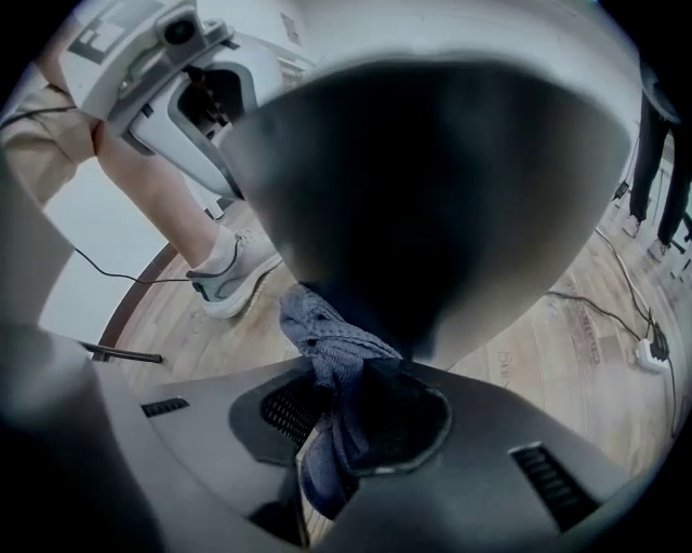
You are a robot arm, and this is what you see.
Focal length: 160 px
Depth reading at the spot at (309, 296) in inches?
Approximately 4.6 inches
Check whether the distance from the camera to the spot at (330, 388) exceeds 2 inches. Reply YES or NO.
YES
Give the depth of the spot at (228, 247) relative to the camera. Report lengths in inches.
Approximately 10.4 inches
i need the depth for the spot at (275, 302)
Report lengths in inches.
Approximately 12.6 inches
For this image, is the camera closer to the spot at (193, 302) or not, when compared with the spot at (359, 373)? Reply YES or NO.
NO
From this vantage point, how far off is the spot at (203, 255) in inches?
Approximately 9.2 inches
